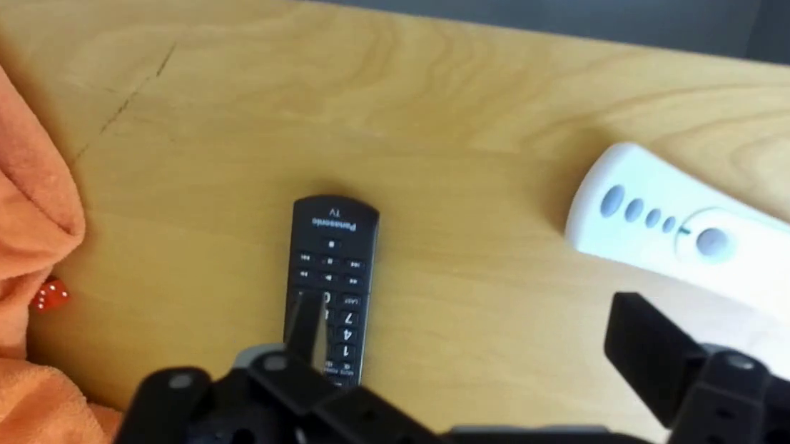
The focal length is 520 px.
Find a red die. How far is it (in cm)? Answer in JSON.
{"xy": [50, 295], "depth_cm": 34.8}
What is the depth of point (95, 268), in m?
0.352
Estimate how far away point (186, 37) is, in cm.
30.9
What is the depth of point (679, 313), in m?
0.304
